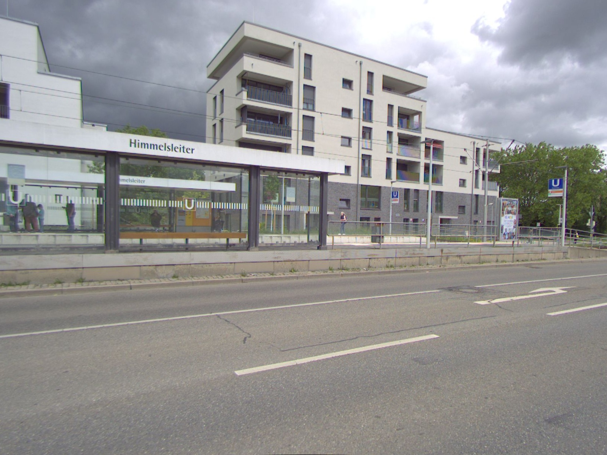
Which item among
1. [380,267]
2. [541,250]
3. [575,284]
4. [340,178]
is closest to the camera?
[575,284]

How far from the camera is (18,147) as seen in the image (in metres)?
7.93

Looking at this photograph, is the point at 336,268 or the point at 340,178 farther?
the point at 340,178

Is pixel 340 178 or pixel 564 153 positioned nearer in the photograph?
pixel 340 178

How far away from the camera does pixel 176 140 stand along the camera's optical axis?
30.7 ft

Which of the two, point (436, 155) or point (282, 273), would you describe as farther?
point (436, 155)

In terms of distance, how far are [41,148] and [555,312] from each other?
1088 centimetres

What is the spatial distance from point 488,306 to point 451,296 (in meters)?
1.07

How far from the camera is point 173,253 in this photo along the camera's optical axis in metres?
9.51

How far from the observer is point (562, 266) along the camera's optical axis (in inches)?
593

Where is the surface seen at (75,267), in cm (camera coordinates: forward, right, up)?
(844, -510, -86)

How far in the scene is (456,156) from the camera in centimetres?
4795

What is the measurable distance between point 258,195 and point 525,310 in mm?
7060

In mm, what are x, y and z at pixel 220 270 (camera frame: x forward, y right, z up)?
(10139, -2236, -1126)

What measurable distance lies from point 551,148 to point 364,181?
50597 mm

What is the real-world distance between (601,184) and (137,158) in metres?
91.2

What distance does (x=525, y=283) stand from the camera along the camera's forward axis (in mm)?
10386

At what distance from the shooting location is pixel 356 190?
39.9 m

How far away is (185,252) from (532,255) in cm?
1625

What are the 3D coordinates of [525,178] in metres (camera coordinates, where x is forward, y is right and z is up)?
(70.01, 41.86, 8.91)

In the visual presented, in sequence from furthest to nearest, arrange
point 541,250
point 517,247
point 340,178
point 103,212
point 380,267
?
point 340,178 > point 541,250 > point 517,247 > point 380,267 > point 103,212

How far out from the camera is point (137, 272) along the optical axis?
9085 mm

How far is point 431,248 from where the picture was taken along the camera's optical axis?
14.2 metres
